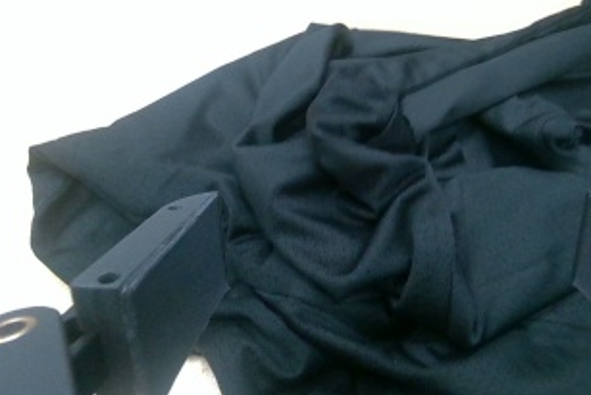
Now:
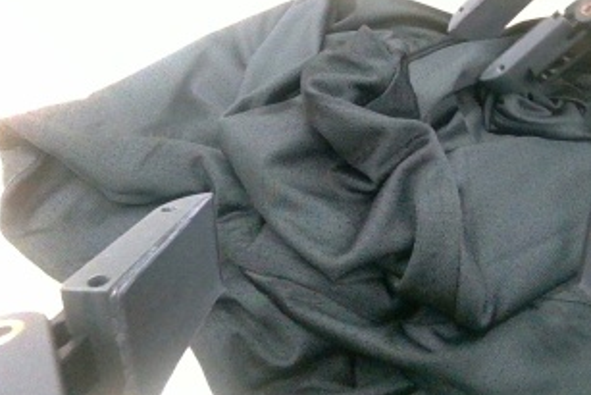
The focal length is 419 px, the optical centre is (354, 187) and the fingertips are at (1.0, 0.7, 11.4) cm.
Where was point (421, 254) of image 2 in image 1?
[417, 277]
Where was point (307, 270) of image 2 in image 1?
[312, 290]
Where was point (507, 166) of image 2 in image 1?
[499, 195]
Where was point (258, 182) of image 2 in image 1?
[267, 206]
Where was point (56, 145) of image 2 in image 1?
[83, 170]
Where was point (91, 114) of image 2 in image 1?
[115, 141]
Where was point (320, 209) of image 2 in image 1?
[325, 233]
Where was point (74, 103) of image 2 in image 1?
[99, 130]
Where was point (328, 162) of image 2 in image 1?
[332, 191]
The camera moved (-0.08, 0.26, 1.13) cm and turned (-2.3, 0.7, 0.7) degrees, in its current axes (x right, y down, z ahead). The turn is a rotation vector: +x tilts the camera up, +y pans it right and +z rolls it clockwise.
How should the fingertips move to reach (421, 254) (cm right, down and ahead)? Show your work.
Match in image 1: (417, 277)
Lens distortion: small
With the camera's turn undone = (417, 277) rotated by (2.3, -0.7, -0.7) degrees = (412, 259)
Parallax in x = 412 − 421 = -9 px, too small to triangulate
Estimated depth ≈ 11.1 cm
Right of the camera = (x − centre x) × depth ÷ focal length = (421 − 354) × 11.1 ÷ 419 = 1.8 cm
Down from the camera = (y − centre y) × depth ÷ focal length = (254 − 187) × 11.1 ÷ 419 = 1.8 cm
Offset = (right, down, depth) − fingertips = (1.8, 1.8, 11.1) − (1.0, 0.7, 11.4) = (0.8, 1.1, -0.3) cm
Would the fingertips close on that exact spot? yes
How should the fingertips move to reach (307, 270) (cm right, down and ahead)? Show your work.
Match in image 1: (312, 290)
Lens distortion: small
With the camera's turn undone = (312, 290) rotated by (2.3, -0.7, -0.7) degrees = (308, 273)
Parallax in y = 273 − 270 = 3 px, too small to triangulate
Estimated depth ≈ 12.7 cm
Right of the camera = (x − centre x) × depth ÷ focal length = (307 − 354) × 12.7 ÷ 419 = -1.4 cm
Down from the camera = (y − centre y) × depth ÷ focal length = (270 − 187) × 12.7 ÷ 419 = 2.5 cm
Offset = (right, down, depth) − fingertips = (-1.4, 2.5, 12.7) − (1.0, 0.7, 11.4) = (-2.4, 1.8, 1.3) cm
Would the fingertips close on that exact spot? no
